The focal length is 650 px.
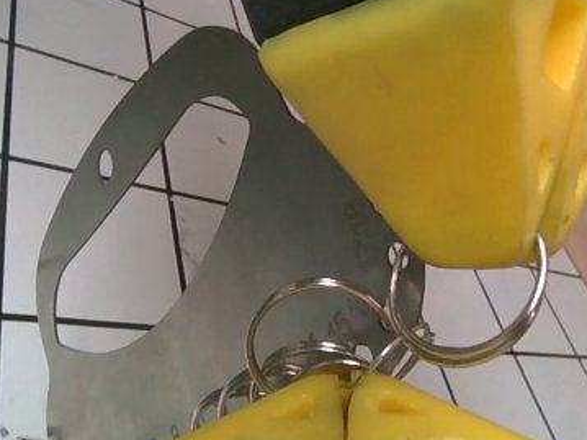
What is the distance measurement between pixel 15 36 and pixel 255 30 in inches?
15.74

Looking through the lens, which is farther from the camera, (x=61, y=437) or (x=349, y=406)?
(x=61, y=437)

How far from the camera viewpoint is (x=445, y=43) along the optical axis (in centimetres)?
6.5

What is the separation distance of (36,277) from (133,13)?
10.71 inches

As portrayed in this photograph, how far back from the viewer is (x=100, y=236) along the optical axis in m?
0.368

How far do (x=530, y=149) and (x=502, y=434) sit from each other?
0.104 ft

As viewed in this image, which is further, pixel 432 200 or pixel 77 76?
pixel 77 76

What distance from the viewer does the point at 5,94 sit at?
0.391m

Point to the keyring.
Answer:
(479, 341)

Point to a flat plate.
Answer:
(313, 231)

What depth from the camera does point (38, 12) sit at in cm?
45.4

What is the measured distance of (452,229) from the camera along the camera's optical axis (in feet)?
0.266

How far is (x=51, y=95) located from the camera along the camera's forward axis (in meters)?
0.412

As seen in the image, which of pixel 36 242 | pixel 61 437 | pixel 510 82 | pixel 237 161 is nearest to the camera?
pixel 510 82

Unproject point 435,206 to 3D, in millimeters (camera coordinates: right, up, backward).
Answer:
(18, 2, -80)

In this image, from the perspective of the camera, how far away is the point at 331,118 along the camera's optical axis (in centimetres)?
7.8

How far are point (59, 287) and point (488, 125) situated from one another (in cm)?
30.4

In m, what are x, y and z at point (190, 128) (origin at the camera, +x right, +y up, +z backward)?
(-0.075, 0.067, -0.474)

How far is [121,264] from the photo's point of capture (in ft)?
1.202
